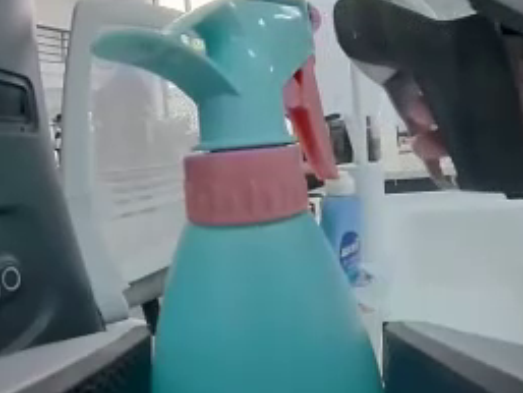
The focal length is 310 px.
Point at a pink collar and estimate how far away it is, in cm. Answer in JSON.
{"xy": [243, 188], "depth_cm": 8.1}
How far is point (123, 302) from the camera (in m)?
0.454
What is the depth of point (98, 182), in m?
0.498
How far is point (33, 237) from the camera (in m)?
0.258
